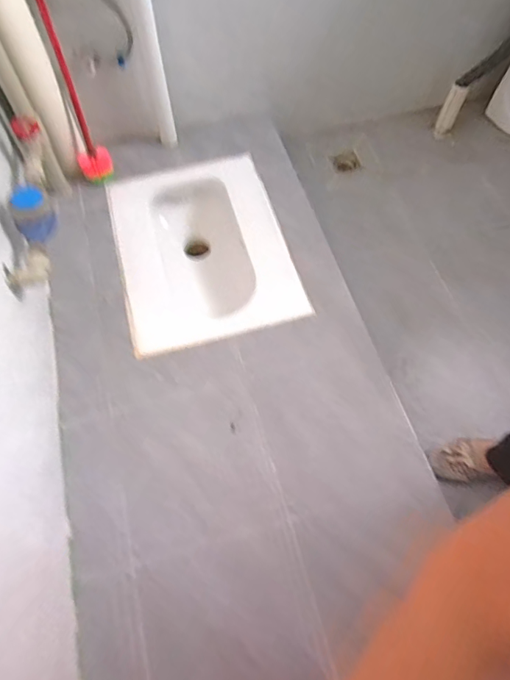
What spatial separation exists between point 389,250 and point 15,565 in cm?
111.6

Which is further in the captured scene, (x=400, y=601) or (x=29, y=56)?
(x=29, y=56)

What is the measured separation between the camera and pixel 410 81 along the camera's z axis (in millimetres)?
1671

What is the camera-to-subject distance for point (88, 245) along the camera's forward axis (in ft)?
3.813

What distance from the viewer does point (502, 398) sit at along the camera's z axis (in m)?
1.144

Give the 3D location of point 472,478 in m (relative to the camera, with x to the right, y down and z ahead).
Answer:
(0.470, 0.299, 1.018)

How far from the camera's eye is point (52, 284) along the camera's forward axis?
110.2 centimetres

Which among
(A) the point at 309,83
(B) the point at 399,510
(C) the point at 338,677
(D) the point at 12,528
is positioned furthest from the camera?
(A) the point at 309,83

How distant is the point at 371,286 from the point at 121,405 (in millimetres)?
694

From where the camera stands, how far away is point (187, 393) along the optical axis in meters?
0.983

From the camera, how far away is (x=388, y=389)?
3.381ft

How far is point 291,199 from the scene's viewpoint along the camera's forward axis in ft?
4.121

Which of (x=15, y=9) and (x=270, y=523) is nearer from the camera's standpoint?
(x=270, y=523)

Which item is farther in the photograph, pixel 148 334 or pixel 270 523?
pixel 148 334

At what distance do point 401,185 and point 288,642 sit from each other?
1.338 metres

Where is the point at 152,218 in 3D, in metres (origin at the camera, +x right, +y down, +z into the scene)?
(-0.301, -0.356, 1.317)

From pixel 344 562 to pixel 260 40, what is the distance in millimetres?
1498

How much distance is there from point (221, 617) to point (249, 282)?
0.712 metres

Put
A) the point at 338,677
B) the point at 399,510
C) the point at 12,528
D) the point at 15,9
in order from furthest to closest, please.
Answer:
the point at 15,9, the point at 399,510, the point at 338,677, the point at 12,528

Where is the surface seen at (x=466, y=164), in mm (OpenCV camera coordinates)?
(716, -598, 1572)

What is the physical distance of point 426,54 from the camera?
160.4 centimetres

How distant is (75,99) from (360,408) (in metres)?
1.094

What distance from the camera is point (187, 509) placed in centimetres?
87.9
